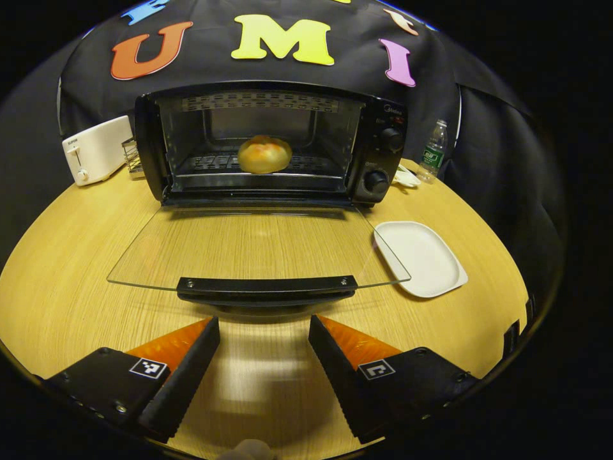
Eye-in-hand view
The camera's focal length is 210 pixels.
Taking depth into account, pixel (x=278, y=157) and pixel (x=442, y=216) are 344 mm apart.
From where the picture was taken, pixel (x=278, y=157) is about 226 mm away.
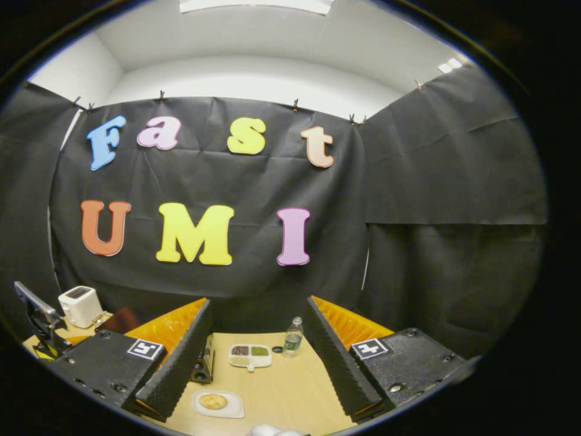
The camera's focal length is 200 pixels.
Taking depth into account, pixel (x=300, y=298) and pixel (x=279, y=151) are 855 mm apart.
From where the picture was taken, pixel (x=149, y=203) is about 699 mm away.
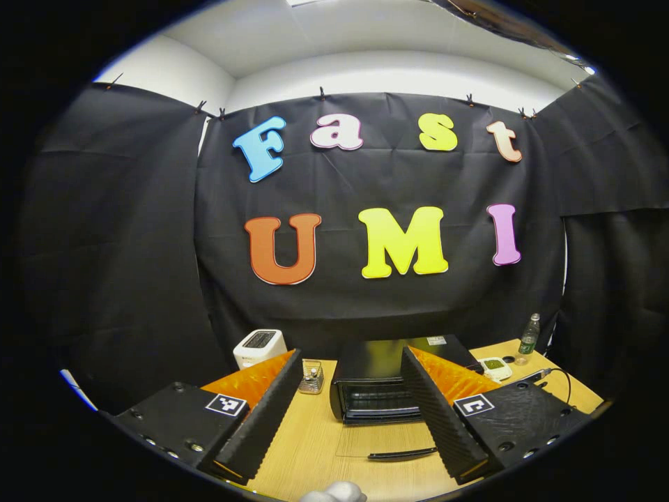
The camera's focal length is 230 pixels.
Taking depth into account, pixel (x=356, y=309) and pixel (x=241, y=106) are 1337 mm apart.
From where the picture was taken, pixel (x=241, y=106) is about 923 mm away.
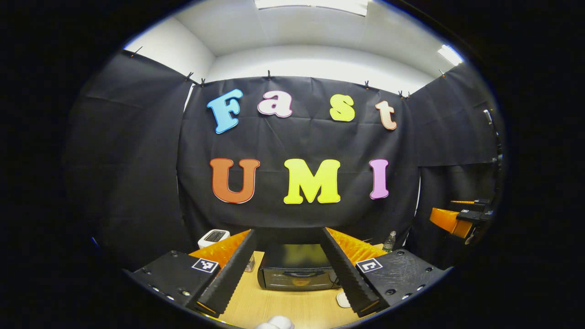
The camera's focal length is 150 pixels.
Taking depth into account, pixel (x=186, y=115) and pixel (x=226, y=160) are 484 mm apart.
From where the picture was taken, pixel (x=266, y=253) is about 461 mm away.
